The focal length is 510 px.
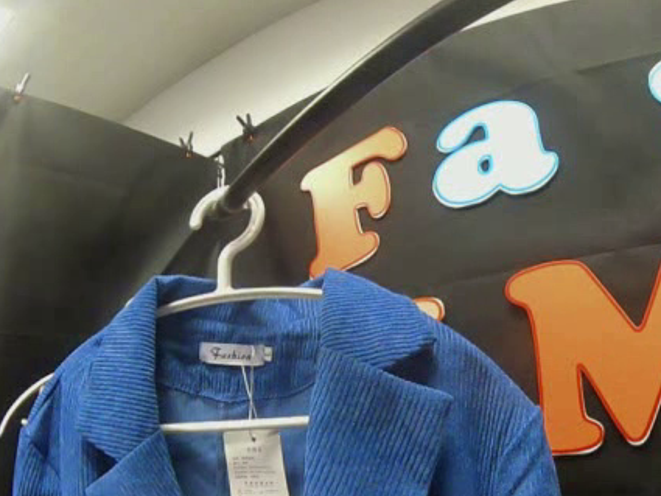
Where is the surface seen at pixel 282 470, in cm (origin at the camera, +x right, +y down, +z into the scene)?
(-4.0, 17.8, 32.4)

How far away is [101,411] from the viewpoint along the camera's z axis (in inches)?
12.40

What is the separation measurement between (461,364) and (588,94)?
752 mm

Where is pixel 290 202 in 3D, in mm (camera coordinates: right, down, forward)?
(-107, -136, 1295)

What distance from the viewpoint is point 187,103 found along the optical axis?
2524mm

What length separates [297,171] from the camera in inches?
52.03

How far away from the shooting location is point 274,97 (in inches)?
79.84

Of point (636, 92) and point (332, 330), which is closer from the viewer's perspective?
point (332, 330)

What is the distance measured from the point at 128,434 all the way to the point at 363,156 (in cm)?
95.0

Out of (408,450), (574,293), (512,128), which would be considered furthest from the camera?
(512,128)

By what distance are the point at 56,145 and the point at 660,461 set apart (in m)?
1.552

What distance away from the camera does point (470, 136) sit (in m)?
0.948

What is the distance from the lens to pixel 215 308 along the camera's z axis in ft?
1.262

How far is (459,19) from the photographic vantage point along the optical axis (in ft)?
0.691

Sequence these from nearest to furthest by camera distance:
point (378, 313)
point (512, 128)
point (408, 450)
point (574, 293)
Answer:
point (408, 450) → point (378, 313) → point (574, 293) → point (512, 128)

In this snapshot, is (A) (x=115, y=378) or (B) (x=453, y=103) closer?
(A) (x=115, y=378)

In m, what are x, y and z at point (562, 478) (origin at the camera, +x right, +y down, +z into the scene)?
(0.339, 0.375, 0.596)

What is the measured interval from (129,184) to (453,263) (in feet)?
3.110

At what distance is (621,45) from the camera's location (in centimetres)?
78.2

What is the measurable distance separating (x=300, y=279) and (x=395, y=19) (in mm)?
1345

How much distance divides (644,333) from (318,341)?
49.9 cm

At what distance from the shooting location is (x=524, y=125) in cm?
86.7
